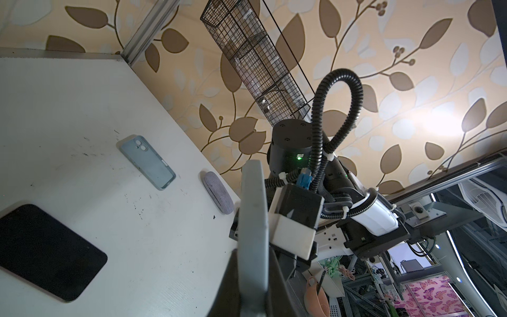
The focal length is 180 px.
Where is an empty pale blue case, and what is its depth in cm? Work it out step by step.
Pixel: (148, 162)
Edges: (137, 169), (156, 151)
Apparent span = √((156 - 137)² + (169 - 151)²) = 26 px
Actual span ≈ 7.3 cm
Distance = focal length × actual span / apparent span = 180 × 7.3 / 26 = 50.5 cm
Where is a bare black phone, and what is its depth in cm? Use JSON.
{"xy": [46, 250], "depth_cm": 26.7}
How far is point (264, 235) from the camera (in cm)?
6.6
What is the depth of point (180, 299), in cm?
38.9
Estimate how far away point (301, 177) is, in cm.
15.7
